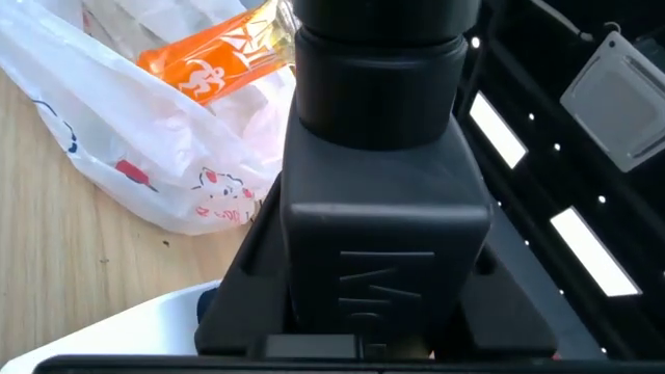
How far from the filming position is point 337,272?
67 mm

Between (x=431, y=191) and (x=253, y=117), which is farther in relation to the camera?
(x=253, y=117)

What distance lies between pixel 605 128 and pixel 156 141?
371.4 centimetres

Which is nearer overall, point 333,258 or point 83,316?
point 333,258

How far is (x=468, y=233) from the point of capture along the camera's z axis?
6.1cm

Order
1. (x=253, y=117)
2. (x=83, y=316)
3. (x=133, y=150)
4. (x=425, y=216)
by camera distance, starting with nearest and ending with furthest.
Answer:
(x=425, y=216), (x=83, y=316), (x=133, y=150), (x=253, y=117)

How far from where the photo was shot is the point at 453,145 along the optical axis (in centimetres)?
7.2

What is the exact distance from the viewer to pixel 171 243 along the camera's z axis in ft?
0.763

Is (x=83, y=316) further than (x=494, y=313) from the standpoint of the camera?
Yes

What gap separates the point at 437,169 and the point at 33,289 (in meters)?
0.156

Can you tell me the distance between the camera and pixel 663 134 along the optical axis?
7.956 feet

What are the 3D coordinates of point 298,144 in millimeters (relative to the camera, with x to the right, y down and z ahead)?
(-7, -8, 71)

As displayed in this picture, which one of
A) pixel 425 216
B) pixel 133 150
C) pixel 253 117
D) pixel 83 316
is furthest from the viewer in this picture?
pixel 253 117

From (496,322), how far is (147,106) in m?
0.193

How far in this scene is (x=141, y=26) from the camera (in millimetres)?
337

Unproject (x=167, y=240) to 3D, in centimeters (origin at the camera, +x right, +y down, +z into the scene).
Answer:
(-11.1, 3.7, 23.0)

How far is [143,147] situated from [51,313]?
0.307ft

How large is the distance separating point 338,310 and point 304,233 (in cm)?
2.5

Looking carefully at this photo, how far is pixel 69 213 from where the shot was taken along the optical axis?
0.535 feet

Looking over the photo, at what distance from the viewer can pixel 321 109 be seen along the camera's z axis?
0.068 meters

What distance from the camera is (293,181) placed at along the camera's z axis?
0.063 metres

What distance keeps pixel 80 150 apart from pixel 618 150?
377.3cm

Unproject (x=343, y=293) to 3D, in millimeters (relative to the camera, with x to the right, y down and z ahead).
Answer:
(2, 23, 71)
